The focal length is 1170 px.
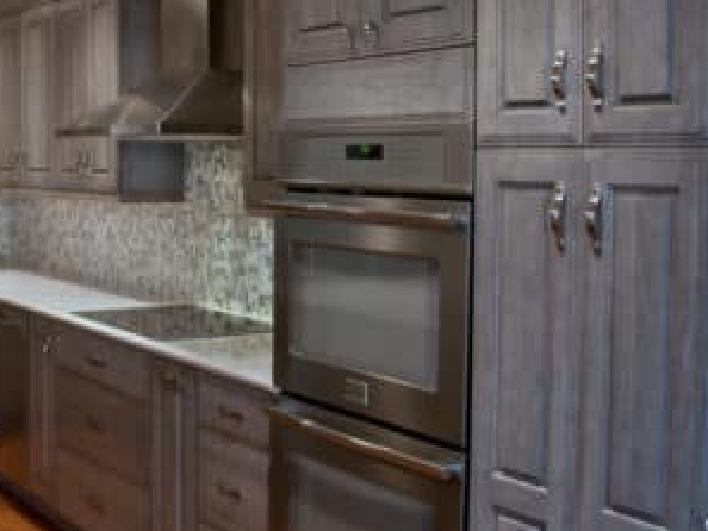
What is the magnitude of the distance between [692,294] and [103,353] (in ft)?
8.47

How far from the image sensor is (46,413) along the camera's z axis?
4741mm

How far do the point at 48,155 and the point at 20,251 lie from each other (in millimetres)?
1451

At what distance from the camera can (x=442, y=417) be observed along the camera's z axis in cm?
266

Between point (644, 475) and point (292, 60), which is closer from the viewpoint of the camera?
point (644, 475)

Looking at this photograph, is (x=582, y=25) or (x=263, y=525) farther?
(x=263, y=525)

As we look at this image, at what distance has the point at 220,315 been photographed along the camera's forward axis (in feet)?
15.1

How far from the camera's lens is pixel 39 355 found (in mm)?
4786

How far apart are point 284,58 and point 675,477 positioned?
1.54 metres

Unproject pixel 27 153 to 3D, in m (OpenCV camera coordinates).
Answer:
(-1.62, -0.56, 5.67)

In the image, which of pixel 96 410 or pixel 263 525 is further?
pixel 96 410

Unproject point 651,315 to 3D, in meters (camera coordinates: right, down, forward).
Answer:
(0.54, 0.09, 2.20)

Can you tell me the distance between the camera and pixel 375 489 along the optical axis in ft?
9.36

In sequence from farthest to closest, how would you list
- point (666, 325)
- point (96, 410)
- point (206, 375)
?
point (96, 410) → point (206, 375) → point (666, 325)

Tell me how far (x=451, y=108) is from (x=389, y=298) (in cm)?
49

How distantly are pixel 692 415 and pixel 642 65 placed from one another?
24.9 inches

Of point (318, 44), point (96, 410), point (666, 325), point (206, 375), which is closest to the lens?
point (666, 325)

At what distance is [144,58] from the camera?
477cm

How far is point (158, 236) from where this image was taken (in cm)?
523

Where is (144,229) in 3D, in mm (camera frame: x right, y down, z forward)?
(-973, -165, 5359)

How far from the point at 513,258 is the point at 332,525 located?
94 centimetres

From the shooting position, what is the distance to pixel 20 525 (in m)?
4.91

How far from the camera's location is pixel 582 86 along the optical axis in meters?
2.30
